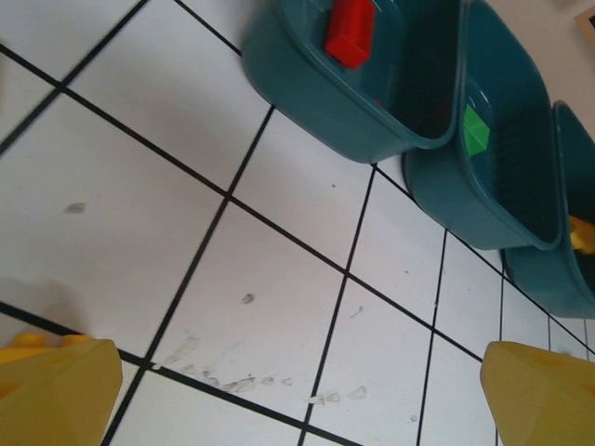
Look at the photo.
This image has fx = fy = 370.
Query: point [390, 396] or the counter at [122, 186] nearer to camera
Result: The counter at [122, 186].
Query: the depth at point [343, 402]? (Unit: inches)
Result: 9.1 in.
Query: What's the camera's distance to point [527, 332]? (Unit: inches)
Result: 15.2 in.
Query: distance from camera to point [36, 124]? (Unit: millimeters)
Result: 170 mm.
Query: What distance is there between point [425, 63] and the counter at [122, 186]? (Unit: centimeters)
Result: 27.9 cm.
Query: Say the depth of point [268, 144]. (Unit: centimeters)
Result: 24.7 cm.
